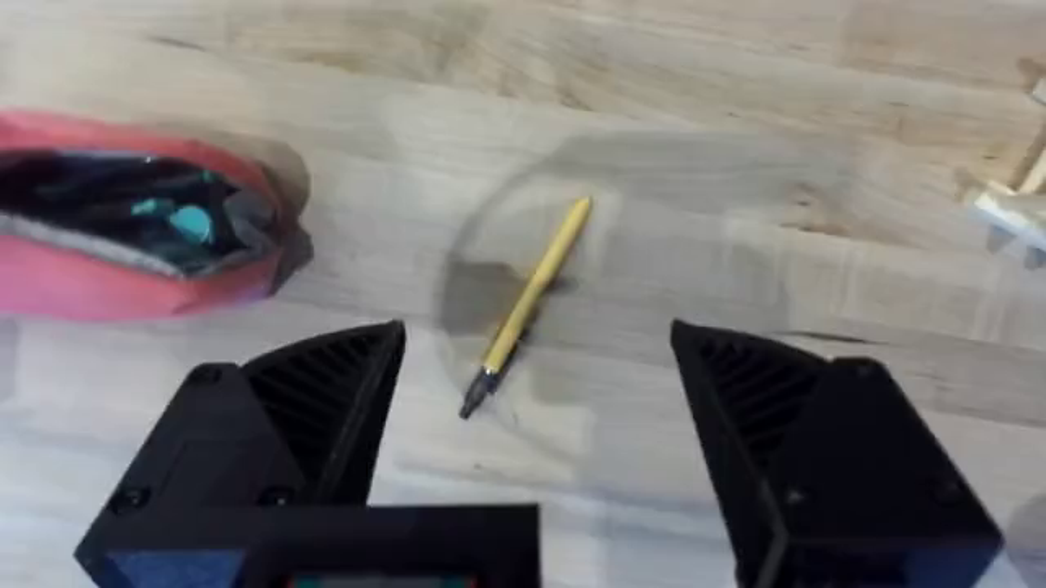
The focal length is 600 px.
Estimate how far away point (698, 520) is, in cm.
36.6
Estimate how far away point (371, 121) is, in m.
0.337
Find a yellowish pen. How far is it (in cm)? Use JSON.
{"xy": [499, 351], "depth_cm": 34.6}
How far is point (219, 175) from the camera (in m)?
0.279
